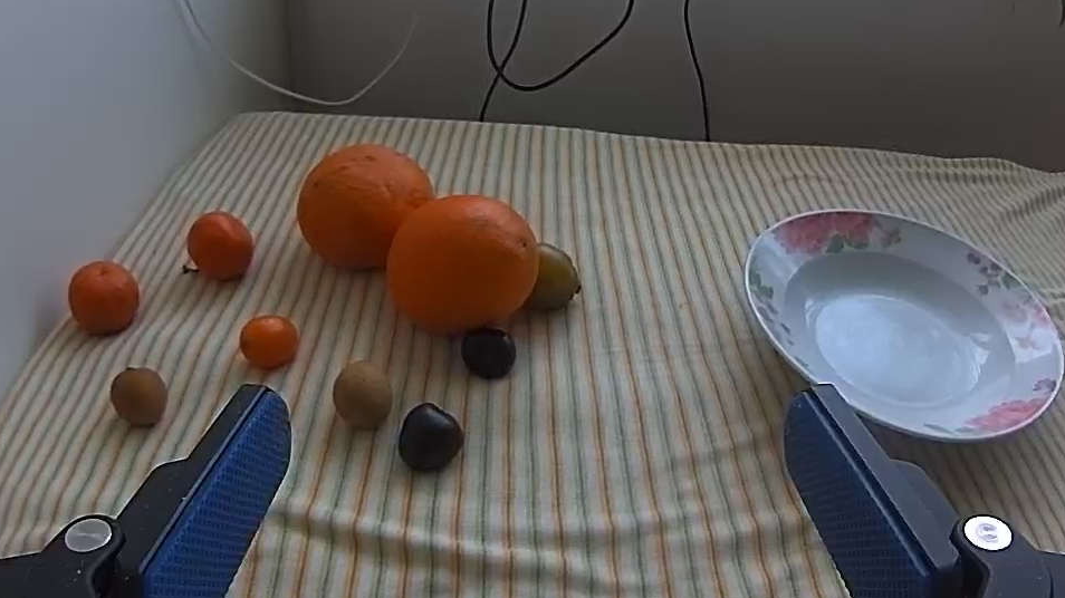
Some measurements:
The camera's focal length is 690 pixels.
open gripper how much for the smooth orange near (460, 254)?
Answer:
about 0.067 meters
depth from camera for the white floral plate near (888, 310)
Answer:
about 0.337 meters
